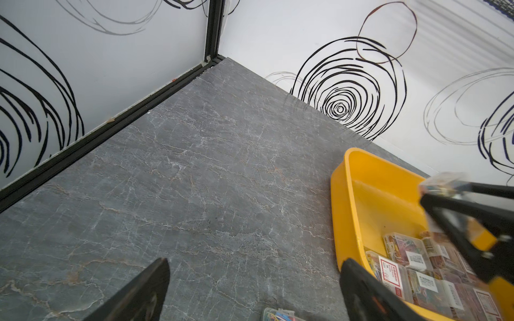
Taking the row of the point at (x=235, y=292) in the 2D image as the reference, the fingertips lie above it.
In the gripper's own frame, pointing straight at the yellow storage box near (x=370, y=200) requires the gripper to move down.
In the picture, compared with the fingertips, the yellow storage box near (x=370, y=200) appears higher.
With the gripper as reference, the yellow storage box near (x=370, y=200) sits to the right.
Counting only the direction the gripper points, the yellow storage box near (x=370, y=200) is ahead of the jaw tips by 248 mm.
